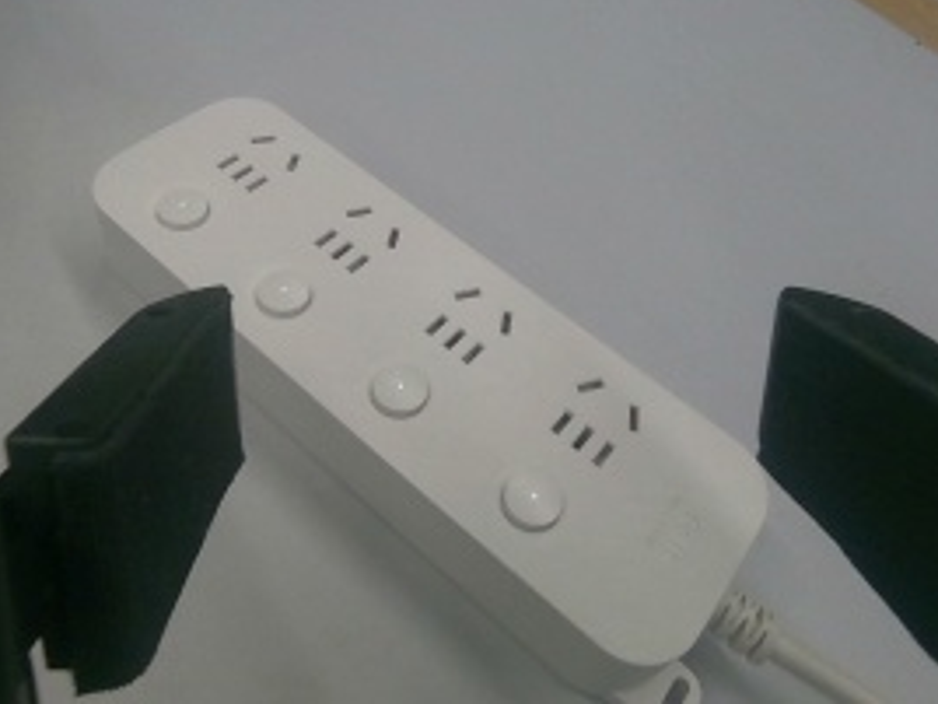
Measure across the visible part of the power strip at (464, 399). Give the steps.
Physical size ≈ 20.1 cm
Edges: (162, 134), (709, 613)
Size in the image = √((709 − 162)² + (613 − 134)²) = 727 px
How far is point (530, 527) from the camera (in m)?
0.176
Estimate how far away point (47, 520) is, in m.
0.064
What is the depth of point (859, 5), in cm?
41.3
